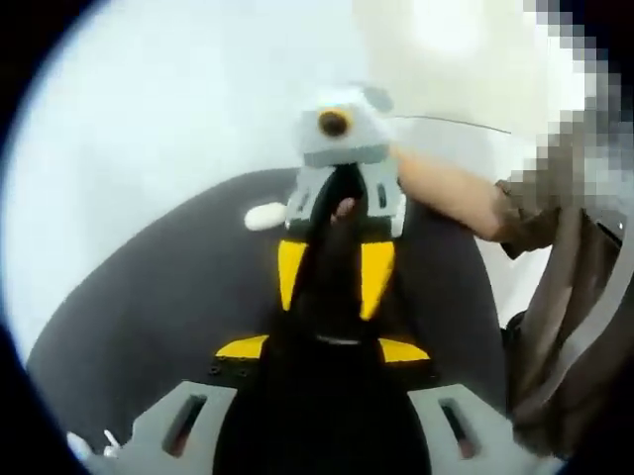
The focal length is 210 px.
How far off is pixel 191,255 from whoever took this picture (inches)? 9.9
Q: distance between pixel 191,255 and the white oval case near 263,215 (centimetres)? 11.8
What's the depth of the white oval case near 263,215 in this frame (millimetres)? 277
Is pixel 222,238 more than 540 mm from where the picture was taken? nope
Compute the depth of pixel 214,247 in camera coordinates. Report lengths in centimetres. 26.0
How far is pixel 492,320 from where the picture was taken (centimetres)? 11.7
